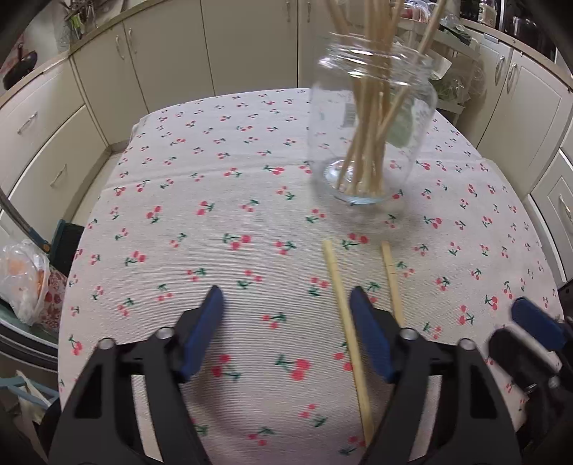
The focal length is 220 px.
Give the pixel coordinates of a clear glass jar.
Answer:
(372, 136)

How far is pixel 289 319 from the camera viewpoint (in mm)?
117

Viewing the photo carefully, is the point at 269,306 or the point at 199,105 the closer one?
the point at 269,306

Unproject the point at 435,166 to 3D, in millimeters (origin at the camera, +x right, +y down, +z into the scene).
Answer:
(167, -74, 196)

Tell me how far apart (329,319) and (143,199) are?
18.1 centimetres

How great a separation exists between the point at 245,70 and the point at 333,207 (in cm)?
90.7

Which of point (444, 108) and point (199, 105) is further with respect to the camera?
point (444, 108)

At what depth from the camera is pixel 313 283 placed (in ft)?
0.426

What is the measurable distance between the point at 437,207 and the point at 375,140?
98mm

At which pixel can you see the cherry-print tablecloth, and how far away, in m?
(215, 200), 0.168 m

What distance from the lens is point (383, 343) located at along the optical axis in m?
0.072

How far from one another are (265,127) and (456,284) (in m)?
0.242

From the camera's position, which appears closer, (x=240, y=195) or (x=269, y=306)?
(x=269, y=306)

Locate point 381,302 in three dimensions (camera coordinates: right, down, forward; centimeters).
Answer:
(5.9, 4.3, 12.1)

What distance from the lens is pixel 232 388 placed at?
0.093m

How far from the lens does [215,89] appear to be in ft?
2.632

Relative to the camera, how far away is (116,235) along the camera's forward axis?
14.8 cm

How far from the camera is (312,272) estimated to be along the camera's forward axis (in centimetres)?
13.4

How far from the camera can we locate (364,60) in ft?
0.267
